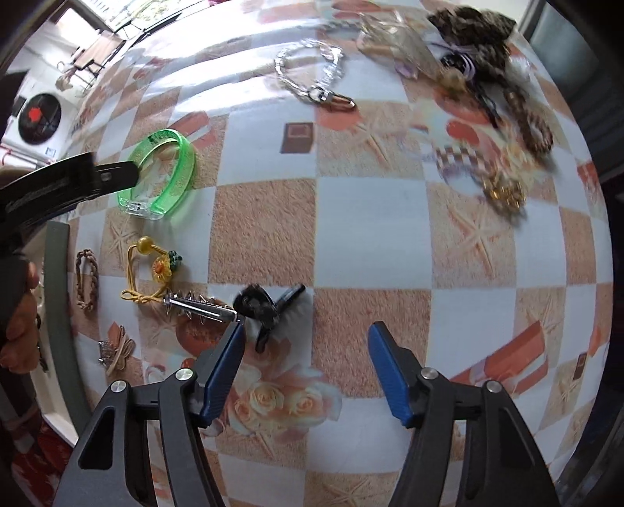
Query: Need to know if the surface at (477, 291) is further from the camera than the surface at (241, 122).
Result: No.
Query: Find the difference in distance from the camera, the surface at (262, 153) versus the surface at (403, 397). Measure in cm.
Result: Roughly 7.3 centimeters.
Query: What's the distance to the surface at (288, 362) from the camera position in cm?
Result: Its depth is about 12.5 centimeters.
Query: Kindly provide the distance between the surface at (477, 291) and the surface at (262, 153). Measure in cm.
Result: Estimated: 15.4 centimeters.
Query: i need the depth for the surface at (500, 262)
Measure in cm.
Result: It's roughly 11.0 centimeters from the lens.
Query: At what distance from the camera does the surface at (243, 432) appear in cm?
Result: 12.5 centimeters.
